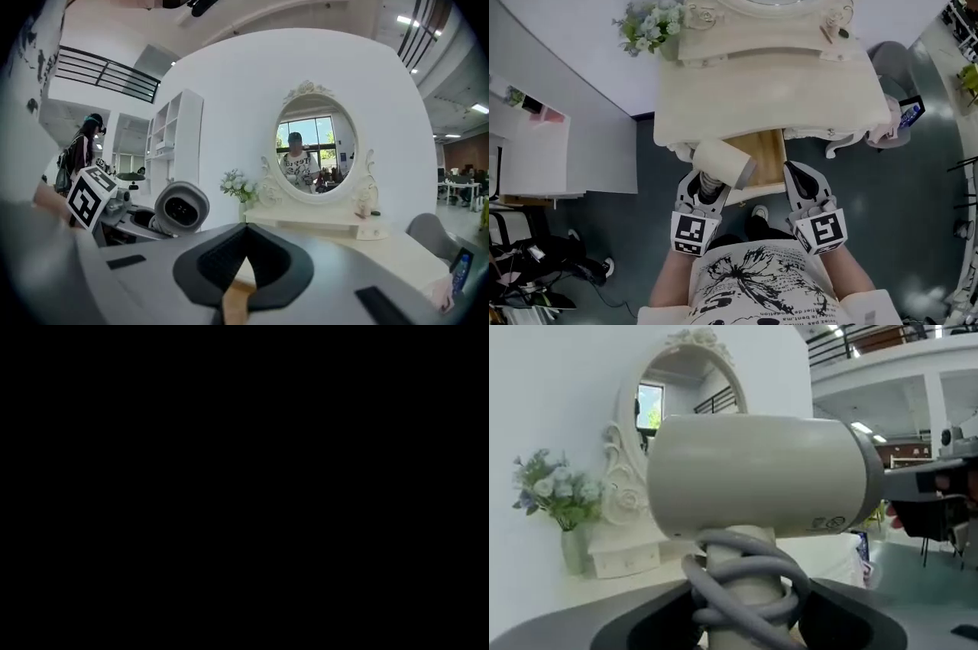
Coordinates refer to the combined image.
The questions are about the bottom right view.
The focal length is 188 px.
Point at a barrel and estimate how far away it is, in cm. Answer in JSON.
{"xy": [763, 476], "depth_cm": 7.5}
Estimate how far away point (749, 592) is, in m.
0.063
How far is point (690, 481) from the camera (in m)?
0.071
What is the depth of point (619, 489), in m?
0.495
